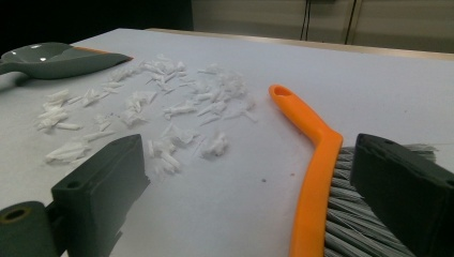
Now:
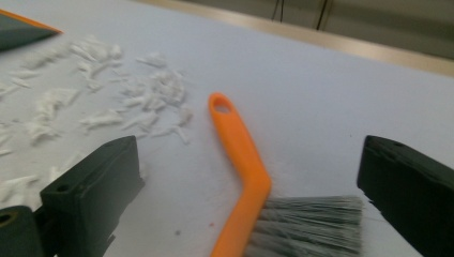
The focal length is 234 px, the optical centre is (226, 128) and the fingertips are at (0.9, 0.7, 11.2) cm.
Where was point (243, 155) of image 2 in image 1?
[310, 124]
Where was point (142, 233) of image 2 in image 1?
[233, 182]
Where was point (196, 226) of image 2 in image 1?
[279, 175]
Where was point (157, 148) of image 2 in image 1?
[231, 126]
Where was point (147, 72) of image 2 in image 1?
[209, 78]
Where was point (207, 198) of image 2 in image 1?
[283, 157]
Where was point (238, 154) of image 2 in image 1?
[305, 124]
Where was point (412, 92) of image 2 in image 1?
out of view
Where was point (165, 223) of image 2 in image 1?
[251, 174]
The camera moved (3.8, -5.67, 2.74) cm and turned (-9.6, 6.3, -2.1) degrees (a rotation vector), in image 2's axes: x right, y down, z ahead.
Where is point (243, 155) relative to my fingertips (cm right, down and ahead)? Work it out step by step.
Same point in image 1: (310, 124)
Lens distortion: small
Corrected for the turn = (310, 124) rotated by (9.6, -6.3, 2.1) degrees = (284, 88)
Shift in y = 88 - 155 = -67 px
Pixels from centre = 88 - 128 = -40 px
Depth = (focal length * move down - pixels from centre * move ahead) / shift = (234 * (-5.67) - (-40) * 2.74) / (-67) = (-1326.78 - (-109.6)) / (-67) = -1217.18 / (-67) = 18.2 cm
Right of the camera = (x - centre x) * depth / focal length = (243 - 226) * 18.2 / 234 = 1.3 cm
Down from the camera = (y - centre y) * depth / focal length = (155 - 128) * 18.2 / 234 = 2.1 cm
From the fingertips = (right, down, depth) - fingertips = (1.3, 2.1, 18.2) - (0.9, 0.7, 11.2) = (0.4, 1.4, 7.0) cm
Is that point where the fingertips would close? no
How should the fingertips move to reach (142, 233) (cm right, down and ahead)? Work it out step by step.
Same point in image 1: (233, 182)
Lens distortion: small
Corrected for the turn = (233, 182) rotated by (9.6, -6.3, 2.1) degrees = (206, 142)
Shift in y = 142 - 233 = -91 px
Pixels from centre = 142 - 128 = 14 px
Depth = (focal length * move down - pixels from centre * move ahead) / shift = (234 * (-5.67) - 14 * 2.74) / (-91) = (-1326.78 - 38.36) / (-91) = -1365.14 / (-91) = 15.0 cm
Right of the camera = (x - centre x) * depth / focal length = (142 - 226) * 15.0 / 234 = -5.4 cm
Down from the camera = (y - centre y) * depth / focal length = (233 - 128) * 15.0 / 234 = 6.7 cm
From the fingertips = (right, down, depth) - fingertips = (-5.4, 6.7, 15.0) - (0.9, 0.7, 11.2) = (-6.3, 6.0, 3.8) cm
Is that point where the fingertips would close? no
